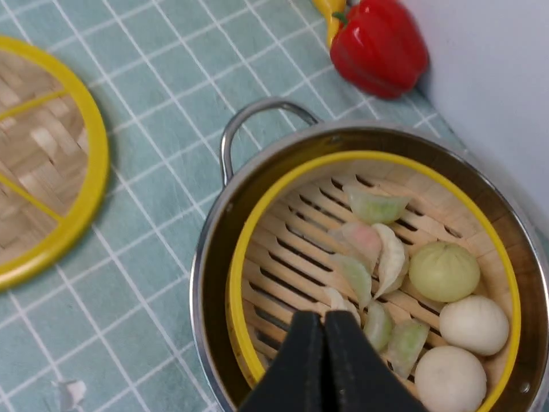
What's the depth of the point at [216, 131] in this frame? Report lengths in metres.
Somewhere near 0.438 m.
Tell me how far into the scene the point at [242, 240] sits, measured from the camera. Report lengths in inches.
Depth: 12.8 in.
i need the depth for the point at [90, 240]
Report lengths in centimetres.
It's about 39.1 cm away.
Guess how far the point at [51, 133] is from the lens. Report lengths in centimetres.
Depth: 39.8 cm.
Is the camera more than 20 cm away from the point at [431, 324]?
yes
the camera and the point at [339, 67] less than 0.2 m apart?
no
